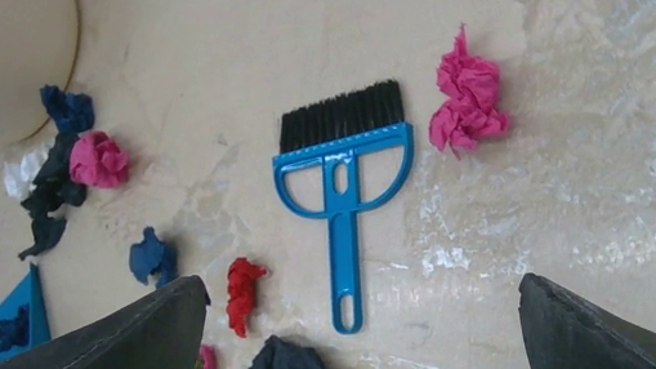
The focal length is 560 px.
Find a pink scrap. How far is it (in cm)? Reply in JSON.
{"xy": [97, 159], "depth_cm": 46.7}
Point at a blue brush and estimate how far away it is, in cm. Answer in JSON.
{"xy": [347, 127], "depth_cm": 36.8}
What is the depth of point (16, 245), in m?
0.592
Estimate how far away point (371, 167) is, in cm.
35.8
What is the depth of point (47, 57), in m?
0.547
